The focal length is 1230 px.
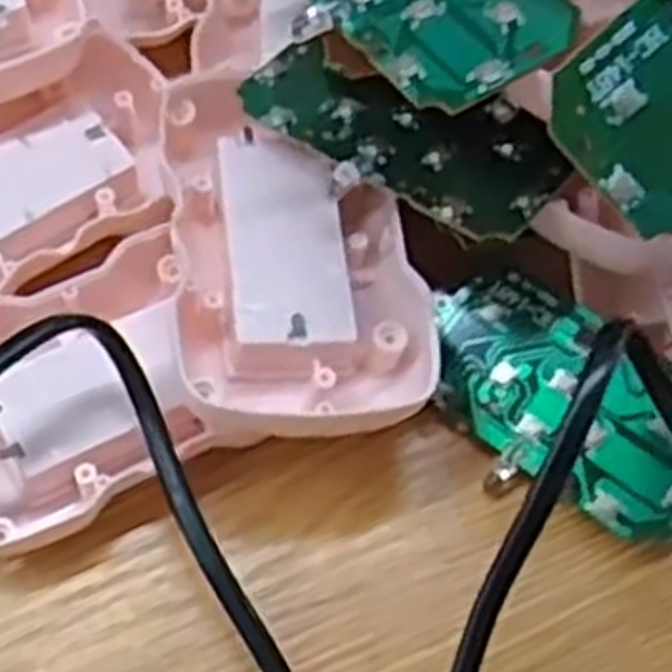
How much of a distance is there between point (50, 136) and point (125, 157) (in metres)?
0.02

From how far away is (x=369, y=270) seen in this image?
277 millimetres

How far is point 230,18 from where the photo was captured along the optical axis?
312mm

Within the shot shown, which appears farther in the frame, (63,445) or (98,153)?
(98,153)

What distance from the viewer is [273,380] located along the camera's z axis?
0.855ft

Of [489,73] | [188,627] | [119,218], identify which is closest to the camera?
[489,73]

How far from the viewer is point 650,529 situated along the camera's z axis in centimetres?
26.5

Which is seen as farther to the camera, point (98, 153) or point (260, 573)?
point (98, 153)

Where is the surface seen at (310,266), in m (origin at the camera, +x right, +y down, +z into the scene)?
(-0.005, -0.015, 0.263)

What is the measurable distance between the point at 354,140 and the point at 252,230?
30 millimetres

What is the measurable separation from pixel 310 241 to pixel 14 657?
0.11m

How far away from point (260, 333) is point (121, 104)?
8.3 centimetres

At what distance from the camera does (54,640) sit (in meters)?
0.25

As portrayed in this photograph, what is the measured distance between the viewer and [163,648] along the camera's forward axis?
0.829ft

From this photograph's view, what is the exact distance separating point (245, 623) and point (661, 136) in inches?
4.87

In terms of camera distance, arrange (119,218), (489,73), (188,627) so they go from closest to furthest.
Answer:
(489,73)
(188,627)
(119,218)

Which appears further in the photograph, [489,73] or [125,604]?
[125,604]

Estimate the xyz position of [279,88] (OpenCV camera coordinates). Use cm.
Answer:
(-1.3, -5.5, 27.9)

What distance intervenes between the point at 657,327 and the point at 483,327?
39 millimetres

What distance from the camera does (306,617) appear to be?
0.854 feet

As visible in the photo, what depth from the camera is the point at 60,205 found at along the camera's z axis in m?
0.29

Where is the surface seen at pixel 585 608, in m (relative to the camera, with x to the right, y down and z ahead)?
(0.054, 0.059, 0.269)

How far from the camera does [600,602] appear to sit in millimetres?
270
